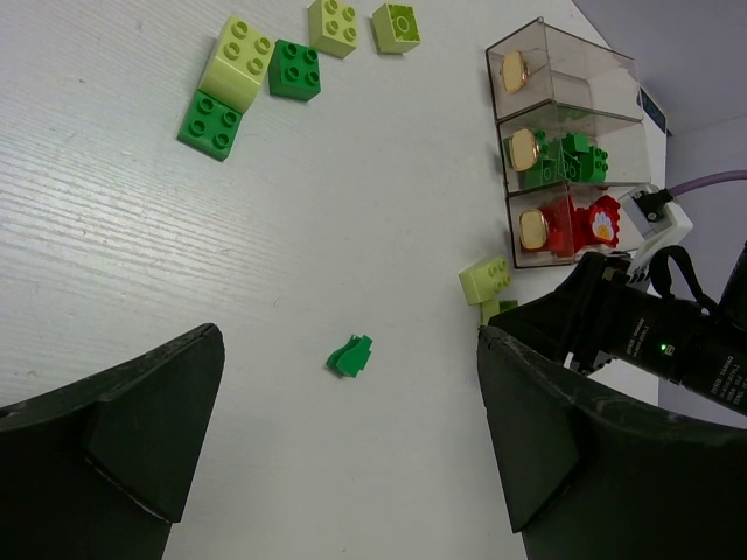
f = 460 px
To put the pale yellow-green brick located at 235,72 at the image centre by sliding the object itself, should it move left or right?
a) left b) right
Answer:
b
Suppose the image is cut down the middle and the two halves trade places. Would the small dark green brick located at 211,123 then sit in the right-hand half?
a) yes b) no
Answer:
a
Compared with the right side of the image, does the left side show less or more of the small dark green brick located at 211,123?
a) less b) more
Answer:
b
